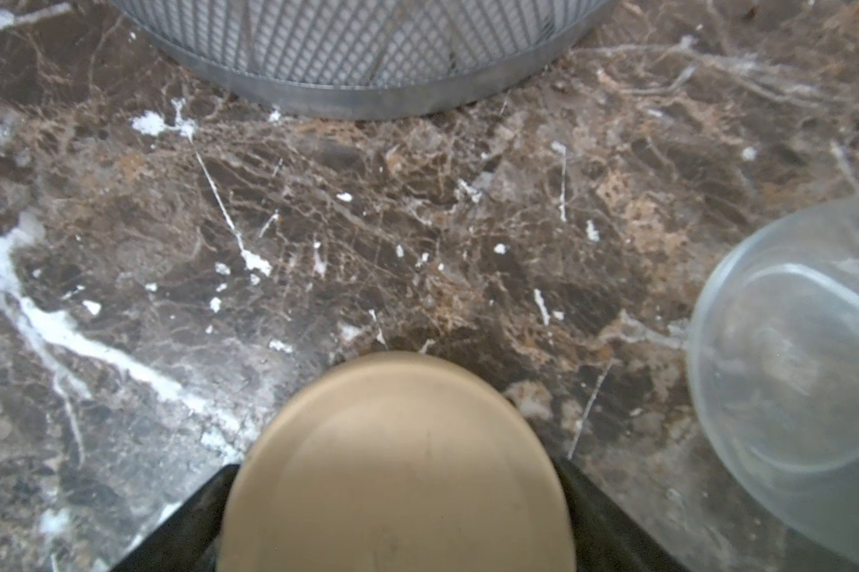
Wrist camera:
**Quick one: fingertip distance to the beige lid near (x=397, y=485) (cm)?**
2.2 cm

